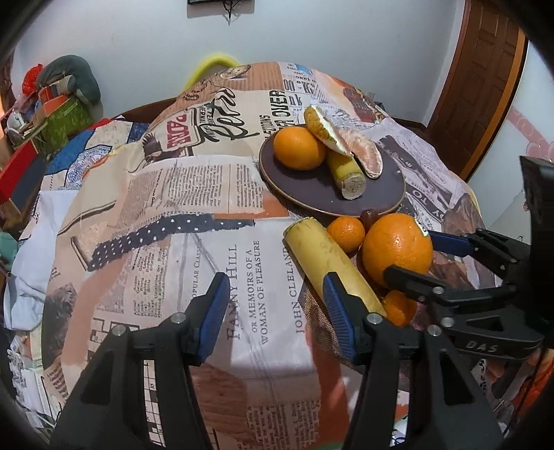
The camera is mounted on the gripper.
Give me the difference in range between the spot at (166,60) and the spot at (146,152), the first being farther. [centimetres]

roughly 65.3 cm

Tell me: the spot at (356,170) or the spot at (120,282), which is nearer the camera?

the spot at (120,282)

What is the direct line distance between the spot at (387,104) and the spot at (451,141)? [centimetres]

roughly 75.5 cm

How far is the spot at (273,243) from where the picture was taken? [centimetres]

roughly 19.1 cm

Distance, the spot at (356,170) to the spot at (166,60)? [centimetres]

roughly 144.7 cm

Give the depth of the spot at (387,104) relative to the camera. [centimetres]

roughly 159.3 cm

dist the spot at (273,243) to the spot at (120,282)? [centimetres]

roughly 14.7 cm

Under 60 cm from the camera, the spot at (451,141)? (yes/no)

no

